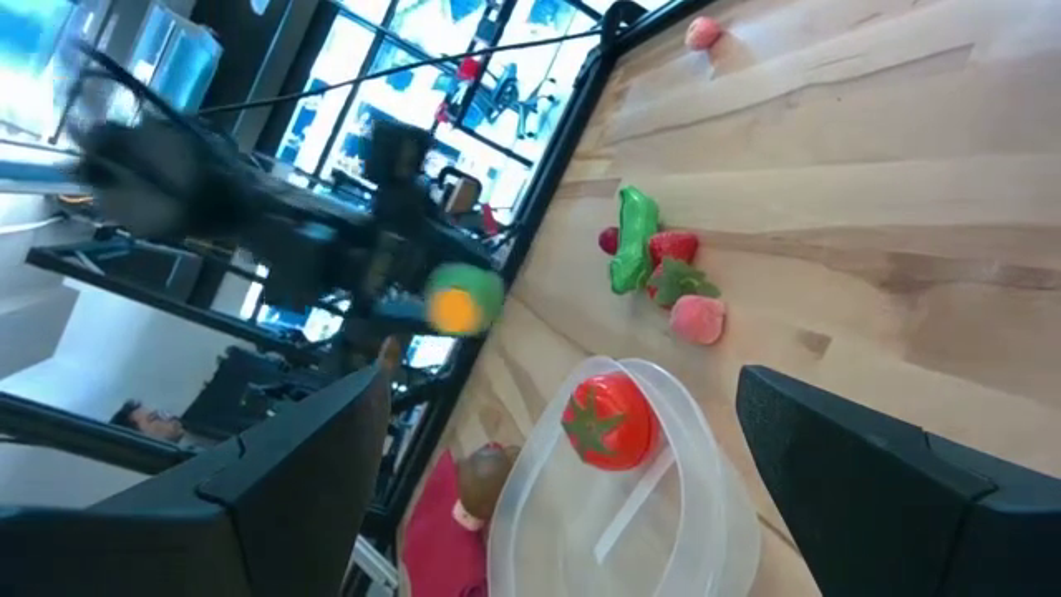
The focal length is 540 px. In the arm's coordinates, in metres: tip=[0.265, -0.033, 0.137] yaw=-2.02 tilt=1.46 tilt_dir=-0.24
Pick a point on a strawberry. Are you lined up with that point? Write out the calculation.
Strawberry: at (672, 242)
Spot straight below the gripper: (1051, 583)
Error right in the image ≈ -0.047 m
Error up in the image ≈ 0.245 m
Image right, in the arm's axes = (cos(yaw), sin(yaw)) = (cos(-2.02), sin(-2.02)) = (-0.434, -0.901)
Image up, in the arm's axes = (-sin(yaw), cos(yaw)) = (0.901, -0.434)
Move = error right × image right + error up × image up = -0.047 × (-0.434, -0.901) + 0.245 × (0.901, -0.434) = (0.241, -0.064) m
Goal = tip + move = (0.265, -0.033) + (0.241, -0.064) = (0.506, -0.097) m
Distance to move = √(0.241² + (-0.064)²) = 0.249 m
Lined up (within 0.02 m)? 0.249 ≥ 0.02, so no
